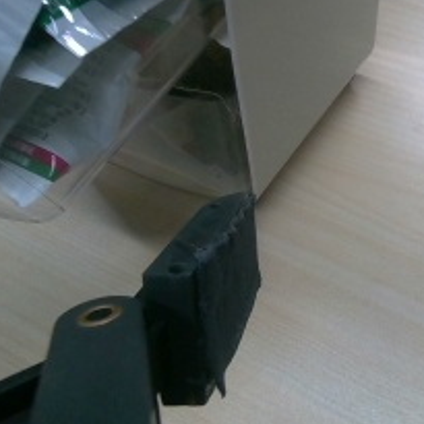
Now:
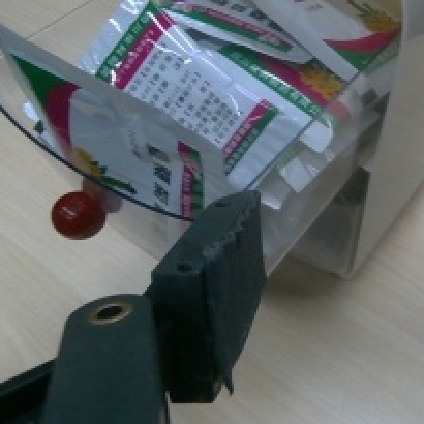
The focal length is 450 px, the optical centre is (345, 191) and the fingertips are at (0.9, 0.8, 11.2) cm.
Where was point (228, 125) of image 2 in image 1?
out of view
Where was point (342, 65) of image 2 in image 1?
out of view
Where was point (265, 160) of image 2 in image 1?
[24, 14]
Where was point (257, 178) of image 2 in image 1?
[23, 47]
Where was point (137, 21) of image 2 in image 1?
out of view
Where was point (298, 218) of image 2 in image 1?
[115, 110]
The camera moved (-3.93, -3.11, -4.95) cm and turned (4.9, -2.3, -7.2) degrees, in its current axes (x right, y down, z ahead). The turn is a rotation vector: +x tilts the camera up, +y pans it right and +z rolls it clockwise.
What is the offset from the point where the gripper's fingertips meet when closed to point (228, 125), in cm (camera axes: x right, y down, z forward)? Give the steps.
Same point in image 1: out of view, so can't triangulate
Estimated depth ≈ 15.9 cm
Right of the camera = (x - centre x) * depth / focal length = (228 - 345) * 15.9 / 450 = -4.1 cm
Down from the camera = (y - centre y) * depth / focal length = (125 - 191) * 15.9 / 450 = -2.3 cm
From the fingertips = (right, down, depth) - fingertips = (-4.1, -2.3, 15.9) - (0.9, 0.8, 11.2) = (-5.0, -3.1, 4.7) cm
Would the fingertips close on that exact spot? no
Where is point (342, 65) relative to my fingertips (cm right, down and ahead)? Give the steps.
Same point in image 1: out of view, so can't triangulate
Estimated depth ≈ 18.4 cm
Right of the camera = (x - centre x) * depth / focal length = (342 - 345) * 18.4 / 450 = -0.1 cm
Down from the camera = (y - centre y) * depth / focal length = (65 - 191) * 18.4 / 450 = -5.2 cm
From the fingertips = (right, down, depth) - fingertips = (-0.1, -5.2, 18.4) - (0.9, 0.8, 11.2) = (-1.0, -6.0, 7.2) cm
Would the fingertips close on that exact spot? no
